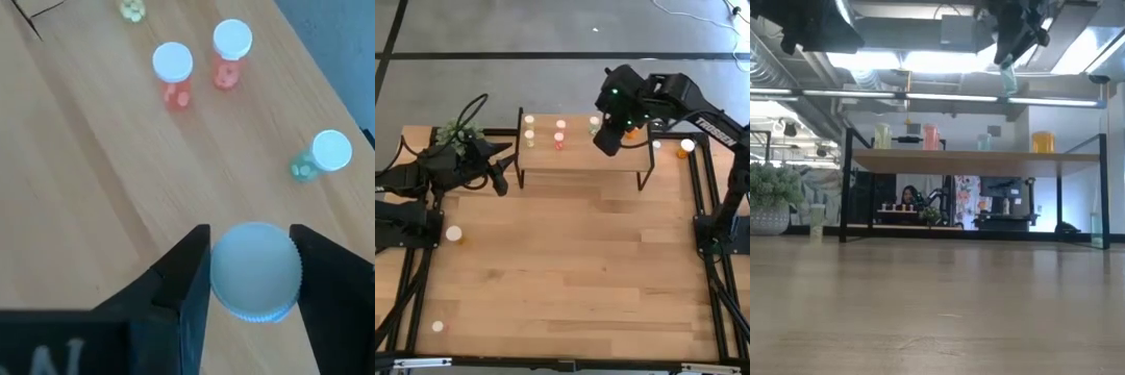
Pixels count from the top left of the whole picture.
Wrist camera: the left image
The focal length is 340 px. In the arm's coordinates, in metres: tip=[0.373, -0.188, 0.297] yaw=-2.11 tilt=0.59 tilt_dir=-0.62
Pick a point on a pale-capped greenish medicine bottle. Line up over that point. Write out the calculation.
Pale-capped greenish medicine bottle: at (256, 273)
Spot straight below the gripper: (242, 244)
Error right in the image ≈ 0.001 m
Error up in the image ≈ -0.009 m
Image right, in the arm's axes = (cos(yaw), sin(yaw)) = (cos(-2.11), sin(-2.11)) = (-0.513, -0.858)
Image up, in the arm's axes = (-sin(yaw), cos(yaw)) = (0.858, -0.513)
Move = error right × image right + error up × image up = 0.001 × (-0.513, -0.858) + (-0.009) × (0.858, -0.513) = (-0.008, 0.004) m
Target = tip + move = (0.373, -0.188) + (-0.008, 0.004) = (0.365, -0.184) m
Length of the move = √((-0.008)² + 0.004²) = 0.009 m
Lined up before the move (within 0.02 m)? 0.009 < 0.02, so yes
